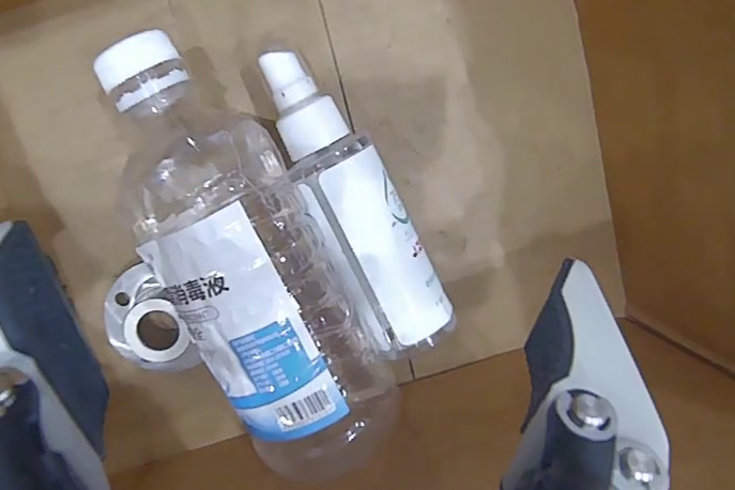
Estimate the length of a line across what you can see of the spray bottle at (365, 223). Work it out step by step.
Real span: about 13.6 cm
Endpoints: (274, 51), (429, 344)
Span in pixels = sqrt((429 - 274)^2 + (344 - 51)^2) = 331 px
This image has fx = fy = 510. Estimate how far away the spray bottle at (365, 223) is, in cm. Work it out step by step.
Depth = focal length * real span / span in pixels = 510 * 13.6 / 331 = 21.0 cm
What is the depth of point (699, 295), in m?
0.202
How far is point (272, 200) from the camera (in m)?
0.184
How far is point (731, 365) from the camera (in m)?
0.193
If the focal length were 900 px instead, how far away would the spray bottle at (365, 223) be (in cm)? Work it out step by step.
Depth = focal length * real span / span in pixels = 900 * 13.6 / 331 = 37.0 cm
